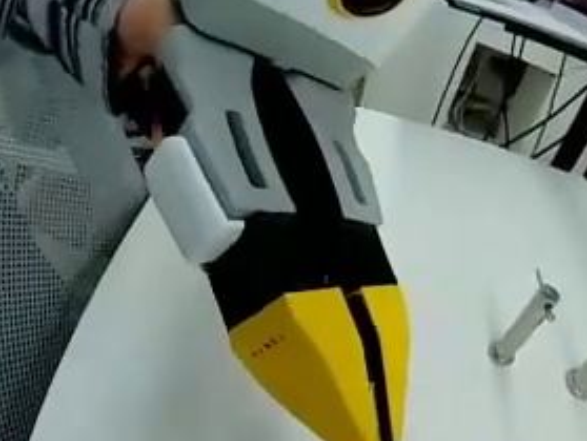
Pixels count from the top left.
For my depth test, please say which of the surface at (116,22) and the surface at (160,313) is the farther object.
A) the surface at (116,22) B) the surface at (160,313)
B
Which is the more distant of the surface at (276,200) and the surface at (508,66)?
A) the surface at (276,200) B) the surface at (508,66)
B
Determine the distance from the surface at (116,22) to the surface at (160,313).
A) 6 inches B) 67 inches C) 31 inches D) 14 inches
A
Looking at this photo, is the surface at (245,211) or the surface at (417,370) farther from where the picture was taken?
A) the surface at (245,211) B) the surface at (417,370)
B
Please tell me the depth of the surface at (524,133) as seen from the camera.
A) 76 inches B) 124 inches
A
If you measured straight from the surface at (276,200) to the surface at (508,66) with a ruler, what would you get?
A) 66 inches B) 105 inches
B
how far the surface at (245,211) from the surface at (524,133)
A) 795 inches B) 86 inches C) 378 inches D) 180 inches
B
